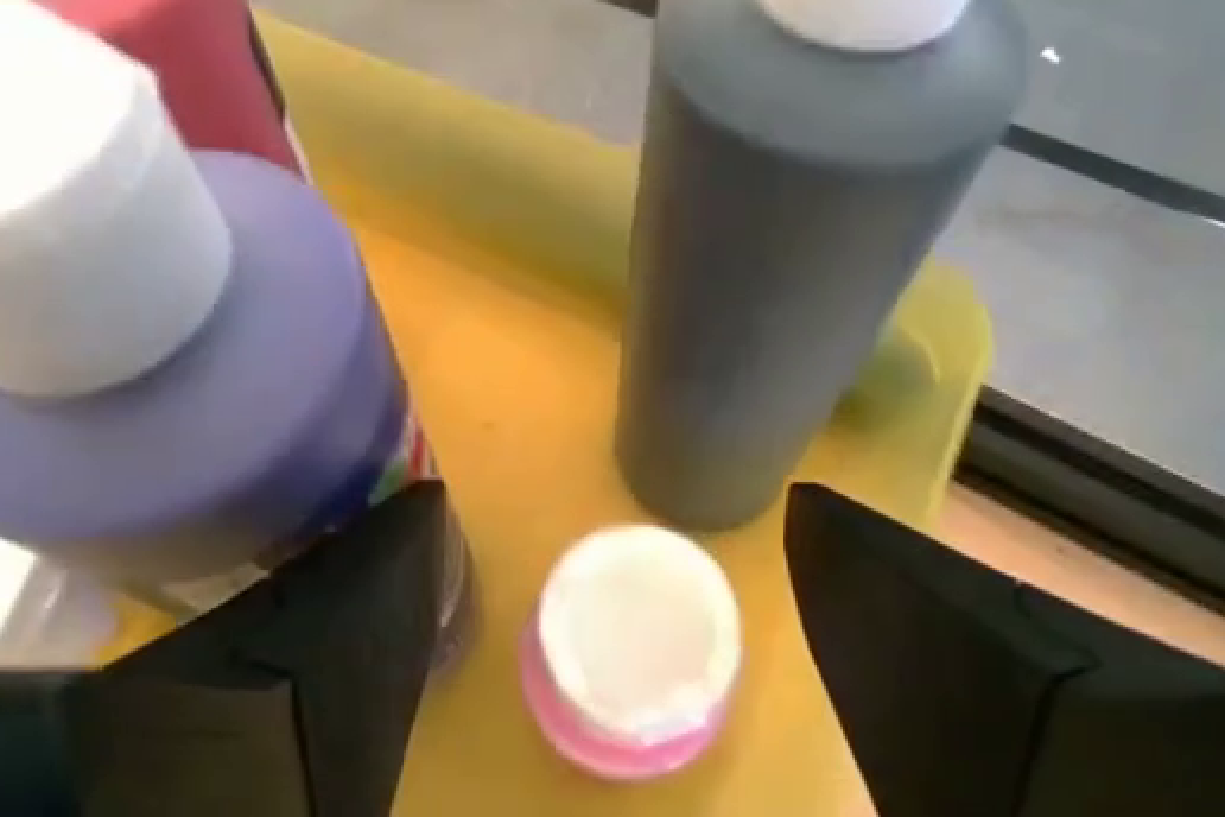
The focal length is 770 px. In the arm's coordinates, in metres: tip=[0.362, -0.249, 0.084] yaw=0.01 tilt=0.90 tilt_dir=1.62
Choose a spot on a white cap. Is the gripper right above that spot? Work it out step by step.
White cap: pixel (3, 198)
Where the gripper would land: (623, 552)
Gap right in the image ≈ -0.046 m
Gap up in the image ≈ -0.003 m
Image right, in the arm's axes = (cos(yaw), sin(yaw)) = (cos(0.01), sin(0.01)) = (1.000, 0.010)
Image up, in the arm's axes = (-sin(yaw), cos(yaw)) = (-0.010, 1.000)
Move = gap right · image right + gap up · image up = -0.046 · (1.000, 0.010) + (-0.003) · (-0.010, 1.000) = (-0.046, -0.003) m
Goal = tip + move = (0.362, -0.249) + (-0.046, -0.003) = (0.316, -0.252) m
Distance to move = √((-0.046)² + (-0.003)²) = 0.046 m
Lined up (within 0.02 m)? 0.046 ≥ 0.02, so no
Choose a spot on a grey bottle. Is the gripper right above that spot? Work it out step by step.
Grey bottle: pixel (817, 143)
Where the gripper would land: (623, 552)
Gap right in the image ≈ 0.022 m
Gap up in the image ≈ 0.032 m
Image right, in the arm's axes = (cos(yaw), sin(yaw)) = (cos(0.01), sin(0.01)) = (1.000, 0.010)
Image up, in the arm's axes = (-sin(yaw), cos(yaw)) = (-0.010, 1.000)
Move = gap right · image right + gap up · image up = 0.022 · (1.000, 0.010) + 0.032 · (-0.010, 1.000) = (0.022, 0.032) m
Goal = tip + move = (0.362, -0.249) + (0.022, 0.032) = (0.384, -0.217) m
Distance to move = √(0.022² + 0.032²) = 0.039 m
Lined up (within 0.02 m)? 0.039 ≥ 0.02, so no
